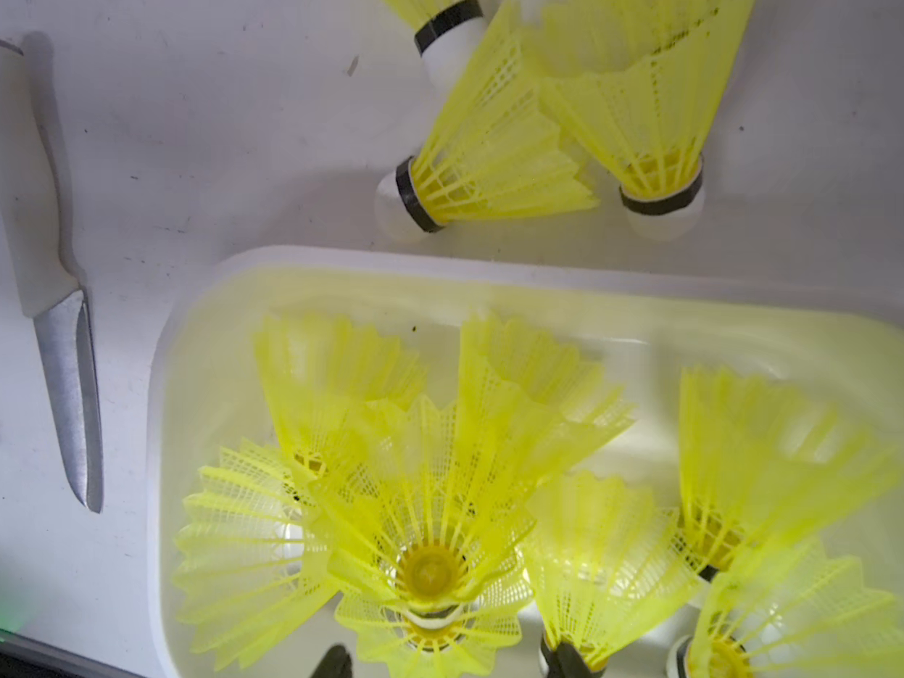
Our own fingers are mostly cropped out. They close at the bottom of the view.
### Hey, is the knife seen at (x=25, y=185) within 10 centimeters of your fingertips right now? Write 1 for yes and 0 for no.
0

